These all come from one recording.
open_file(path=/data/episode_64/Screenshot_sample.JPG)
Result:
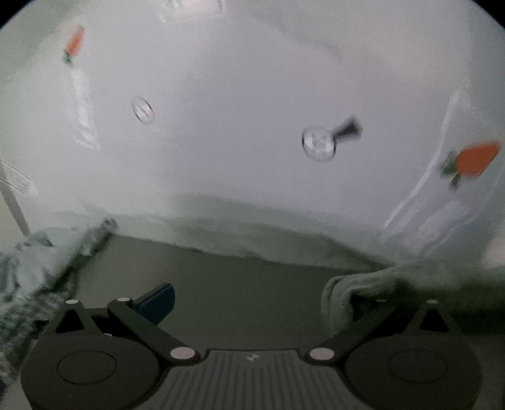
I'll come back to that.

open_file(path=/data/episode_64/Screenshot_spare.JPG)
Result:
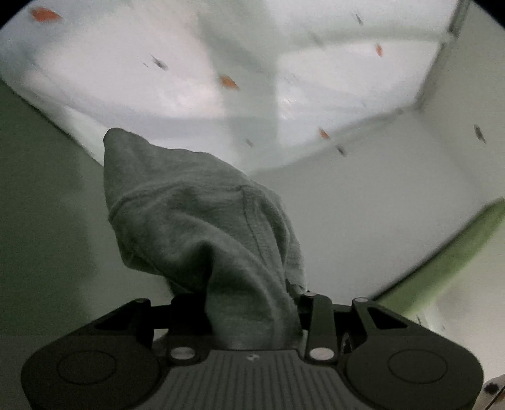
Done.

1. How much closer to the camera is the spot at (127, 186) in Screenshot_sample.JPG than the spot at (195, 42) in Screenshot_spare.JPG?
0.055 meters
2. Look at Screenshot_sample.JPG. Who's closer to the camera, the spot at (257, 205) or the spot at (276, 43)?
the spot at (276, 43)
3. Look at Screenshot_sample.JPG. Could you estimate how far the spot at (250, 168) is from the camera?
0.273 meters
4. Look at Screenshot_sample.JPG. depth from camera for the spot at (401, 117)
0.179 meters
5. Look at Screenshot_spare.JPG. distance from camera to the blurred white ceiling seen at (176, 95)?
0.521 meters
